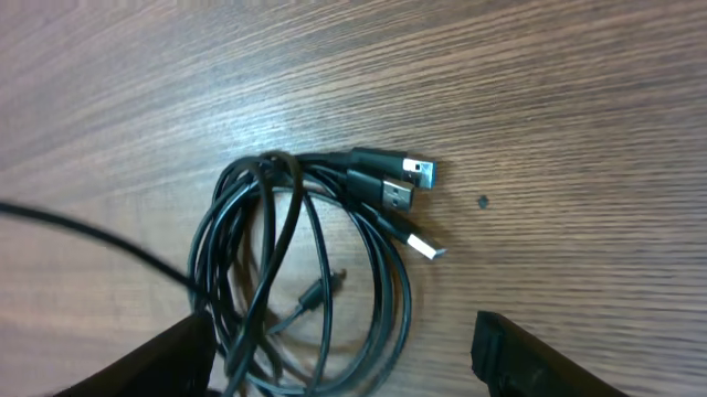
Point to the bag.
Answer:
I can't tell, because I don't see any bag.
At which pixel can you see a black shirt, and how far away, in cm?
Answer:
There isn't a black shirt in this view.
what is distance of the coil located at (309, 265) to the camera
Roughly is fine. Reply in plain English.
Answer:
Its depth is about 18 centimeters.
